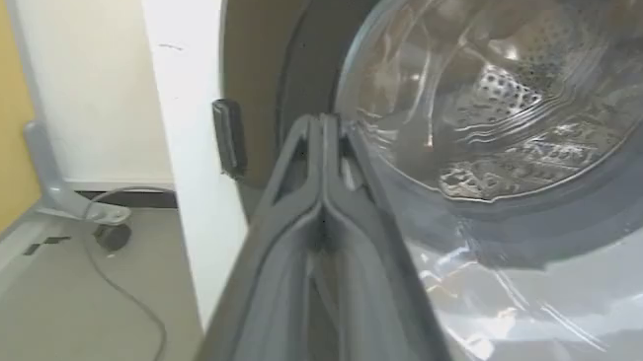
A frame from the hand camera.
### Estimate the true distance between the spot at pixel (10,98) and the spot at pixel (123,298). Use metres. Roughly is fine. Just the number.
0.44

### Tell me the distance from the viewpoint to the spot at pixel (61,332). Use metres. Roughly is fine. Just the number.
0.87

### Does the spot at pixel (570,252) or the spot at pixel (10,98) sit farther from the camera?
spot at pixel (10,98)

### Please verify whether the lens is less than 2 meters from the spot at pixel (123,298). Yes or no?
Yes

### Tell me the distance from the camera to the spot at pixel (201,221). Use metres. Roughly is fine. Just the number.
0.45

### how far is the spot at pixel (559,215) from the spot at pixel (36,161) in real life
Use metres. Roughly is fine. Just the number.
0.99

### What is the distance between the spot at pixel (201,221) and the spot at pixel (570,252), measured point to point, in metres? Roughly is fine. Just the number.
0.34

